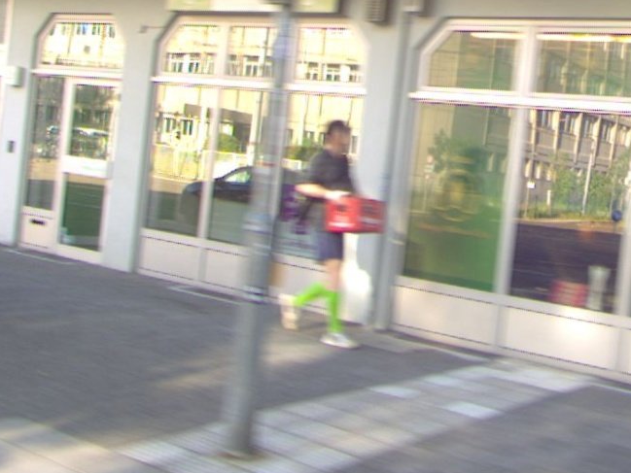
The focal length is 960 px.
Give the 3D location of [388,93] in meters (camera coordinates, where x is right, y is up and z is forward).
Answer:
(0.72, 1.32, 9.22)

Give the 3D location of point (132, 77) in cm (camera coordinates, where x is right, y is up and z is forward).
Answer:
(-208, 180, 1168)

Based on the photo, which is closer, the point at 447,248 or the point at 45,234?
the point at 447,248

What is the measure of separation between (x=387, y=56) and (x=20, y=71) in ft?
18.9

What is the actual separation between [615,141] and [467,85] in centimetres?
148

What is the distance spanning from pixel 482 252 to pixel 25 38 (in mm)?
7260

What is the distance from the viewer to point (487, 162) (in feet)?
28.2

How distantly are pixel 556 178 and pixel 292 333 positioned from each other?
271cm

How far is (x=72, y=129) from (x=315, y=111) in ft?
15.0

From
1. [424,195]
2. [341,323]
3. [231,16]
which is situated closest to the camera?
[341,323]

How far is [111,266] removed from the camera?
1180 cm

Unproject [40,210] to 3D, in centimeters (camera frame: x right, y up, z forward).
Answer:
(-339, 32, 1282)

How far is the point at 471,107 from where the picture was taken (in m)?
8.75

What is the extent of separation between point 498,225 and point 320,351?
6.45ft

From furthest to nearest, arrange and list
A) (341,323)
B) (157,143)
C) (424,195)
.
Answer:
1. (157,143)
2. (424,195)
3. (341,323)

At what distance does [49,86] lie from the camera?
13.1 meters

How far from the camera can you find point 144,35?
11.5 meters

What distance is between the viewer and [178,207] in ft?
49.8

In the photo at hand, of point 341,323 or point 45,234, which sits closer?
point 341,323

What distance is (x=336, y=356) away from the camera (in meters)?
7.65

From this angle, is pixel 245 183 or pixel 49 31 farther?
pixel 245 183

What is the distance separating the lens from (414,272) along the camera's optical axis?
29.8 ft

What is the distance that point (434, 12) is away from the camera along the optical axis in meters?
8.89
